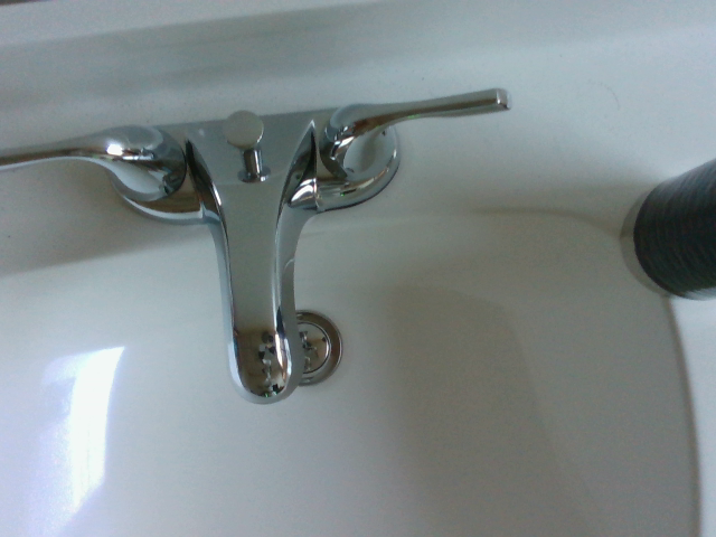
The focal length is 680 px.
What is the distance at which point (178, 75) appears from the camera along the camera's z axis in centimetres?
34.2

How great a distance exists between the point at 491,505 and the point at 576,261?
0.130 metres

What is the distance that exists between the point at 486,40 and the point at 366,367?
17.7 centimetres

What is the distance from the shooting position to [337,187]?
1.082 feet

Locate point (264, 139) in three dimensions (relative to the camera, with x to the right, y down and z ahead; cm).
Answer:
(-4.5, -5.8, 32.2)

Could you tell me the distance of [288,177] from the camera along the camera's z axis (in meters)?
0.311

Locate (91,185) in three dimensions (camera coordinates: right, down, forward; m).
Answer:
(-0.136, -0.039, 0.346)

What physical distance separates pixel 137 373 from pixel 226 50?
0.164 metres

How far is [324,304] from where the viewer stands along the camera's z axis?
346 mm

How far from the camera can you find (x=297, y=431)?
341 mm

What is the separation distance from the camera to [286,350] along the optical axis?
0.914ft

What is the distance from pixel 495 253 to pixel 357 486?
13.6 cm

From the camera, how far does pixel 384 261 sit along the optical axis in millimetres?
348

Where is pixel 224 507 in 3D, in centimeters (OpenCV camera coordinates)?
(-6.7, 12.1, 33.7)

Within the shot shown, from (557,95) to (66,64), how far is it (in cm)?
24.4

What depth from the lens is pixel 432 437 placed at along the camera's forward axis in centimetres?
34.2

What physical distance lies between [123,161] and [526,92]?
8.00 inches

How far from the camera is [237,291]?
0.284 m
